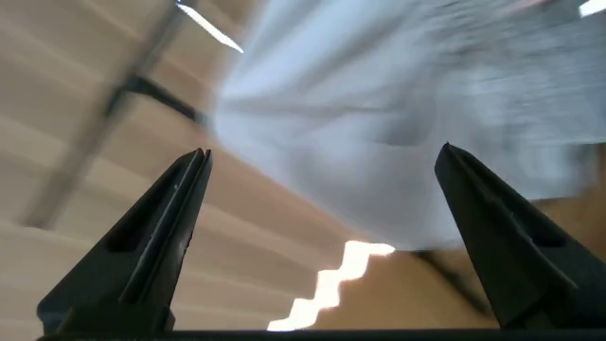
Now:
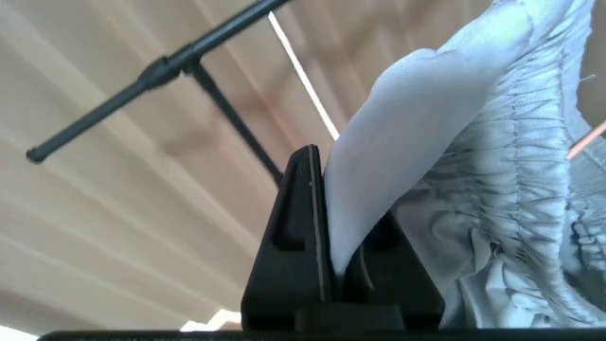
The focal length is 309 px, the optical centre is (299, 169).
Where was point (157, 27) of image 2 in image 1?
[98, 66]
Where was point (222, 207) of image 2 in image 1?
[232, 214]
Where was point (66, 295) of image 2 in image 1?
out of view
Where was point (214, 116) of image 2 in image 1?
[186, 129]
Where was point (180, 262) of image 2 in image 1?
[217, 282]
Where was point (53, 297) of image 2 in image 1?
out of view
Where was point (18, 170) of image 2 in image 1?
[33, 251]
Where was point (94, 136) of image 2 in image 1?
[86, 192]
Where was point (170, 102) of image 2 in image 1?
[141, 132]
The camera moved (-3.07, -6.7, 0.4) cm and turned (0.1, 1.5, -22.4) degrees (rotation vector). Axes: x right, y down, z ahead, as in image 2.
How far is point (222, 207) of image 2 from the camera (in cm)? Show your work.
Match in image 1: (232, 214)
Lens distortion: small
Without the rotation = (232, 214) rotated by (-0.1, -1.5, 22.4) degrees = (211, 184)
Disparity in y = 184 - 207 = -23 px
Pixels from centre = 184 - 169 = 15 px
Depth = (focal length × move down - pixels from centre × move ahead) / disparity = (309 × (-6.7) - 15 × 0.4) / (-23) = (-2070.3 - 6) / (-23) = -2076.3 / (-23) = 90.3 cm
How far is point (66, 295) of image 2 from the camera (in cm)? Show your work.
Match in image 1: out of view, so can't triangulate
Depth by eye ≈ 101.4 cm
